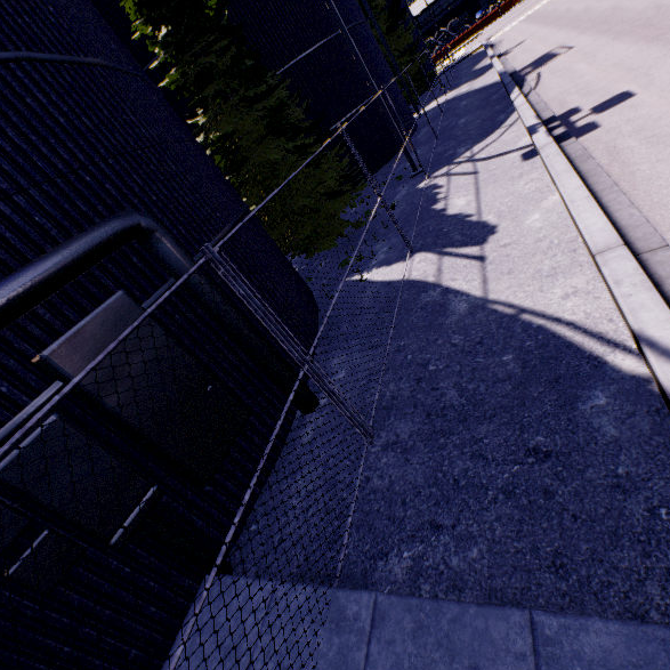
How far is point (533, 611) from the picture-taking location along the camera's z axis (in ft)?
8.45

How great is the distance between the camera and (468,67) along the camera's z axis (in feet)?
98.4

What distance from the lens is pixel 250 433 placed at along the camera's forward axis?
5.47 meters

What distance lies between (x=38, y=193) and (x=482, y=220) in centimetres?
816

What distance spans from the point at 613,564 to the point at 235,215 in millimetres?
7632

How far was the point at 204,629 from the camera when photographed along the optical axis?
4020 millimetres

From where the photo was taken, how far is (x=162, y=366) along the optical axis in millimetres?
4388

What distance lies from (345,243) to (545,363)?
888 cm

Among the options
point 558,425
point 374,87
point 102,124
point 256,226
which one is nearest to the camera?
point 558,425

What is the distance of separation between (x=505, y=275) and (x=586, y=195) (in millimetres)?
1690

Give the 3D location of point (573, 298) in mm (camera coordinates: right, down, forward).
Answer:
(3315, -513, 5106)

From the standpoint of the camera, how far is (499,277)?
6454 mm

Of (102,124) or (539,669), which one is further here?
(102,124)

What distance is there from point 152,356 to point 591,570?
4652 mm

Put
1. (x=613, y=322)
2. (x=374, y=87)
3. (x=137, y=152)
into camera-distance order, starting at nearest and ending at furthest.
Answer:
(x=613, y=322) → (x=137, y=152) → (x=374, y=87)

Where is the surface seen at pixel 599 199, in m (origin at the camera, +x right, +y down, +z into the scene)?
(4.33, -2.23, 5.98)

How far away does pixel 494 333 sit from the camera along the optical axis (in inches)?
216

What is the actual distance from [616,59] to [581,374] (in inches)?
475

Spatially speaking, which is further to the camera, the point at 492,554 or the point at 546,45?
the point at 546,45

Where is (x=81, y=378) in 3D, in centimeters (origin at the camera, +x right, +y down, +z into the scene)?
(-162, 27, 232)

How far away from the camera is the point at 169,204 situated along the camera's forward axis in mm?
5625

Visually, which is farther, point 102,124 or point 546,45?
point 546,45

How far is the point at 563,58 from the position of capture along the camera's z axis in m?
14.4
